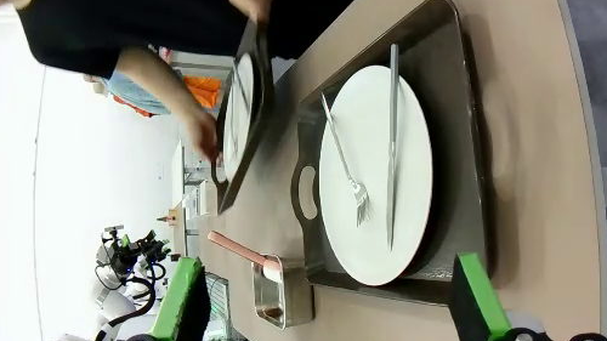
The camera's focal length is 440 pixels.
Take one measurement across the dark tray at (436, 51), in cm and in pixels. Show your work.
Physical size ≈ 29.0 cm
Edges: (374, 42), (399, 299)
Apparent size = √((399 - 374)² + (299 - 42)²) = 258 px
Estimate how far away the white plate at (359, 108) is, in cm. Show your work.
Physical size ≈ 25.4 cm
Edges: (375, 66), (375, 284)
Apparent size = 284 - 66 = 218 px
Depth = focal length × physical size / apparent size = 440 × 25.4 / 218 = 51.3 cm
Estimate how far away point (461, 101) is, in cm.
40.5
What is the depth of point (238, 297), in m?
1.17
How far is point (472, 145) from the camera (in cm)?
35.9
